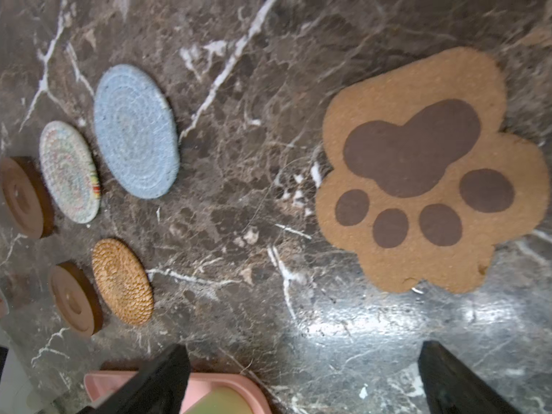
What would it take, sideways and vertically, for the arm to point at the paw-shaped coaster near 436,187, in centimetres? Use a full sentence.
Depth aside, aligning with the paw-shaped coaster near 436,187 needs a move of 7.3 centimetres right and 4.1 centimetres up.

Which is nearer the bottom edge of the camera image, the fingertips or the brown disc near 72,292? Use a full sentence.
The fingertips are nearer the bottom of the camera image than the brown disc near 72,292.

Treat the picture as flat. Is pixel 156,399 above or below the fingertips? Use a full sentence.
In the picture, pixel 156,399 is below the fingertips.

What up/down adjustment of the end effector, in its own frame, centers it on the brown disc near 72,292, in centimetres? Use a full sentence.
The TCP, moving up or down in the end effector's frame to center on the brown disc near 72,292, needs to go 15.7 centimetres down.

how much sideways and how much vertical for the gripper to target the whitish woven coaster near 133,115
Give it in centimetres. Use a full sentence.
Getting the TCP in line with the whitish woven coaster near 133,115 takes 14.6 centimetres left and 6.5 centimetres up.

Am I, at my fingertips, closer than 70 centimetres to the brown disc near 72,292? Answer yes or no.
Yes.

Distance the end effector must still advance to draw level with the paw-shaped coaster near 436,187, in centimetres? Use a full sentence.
The gripper's remaining advance to be level with the paw-shaped coaster near 436,187 is 6.3 centimetres.

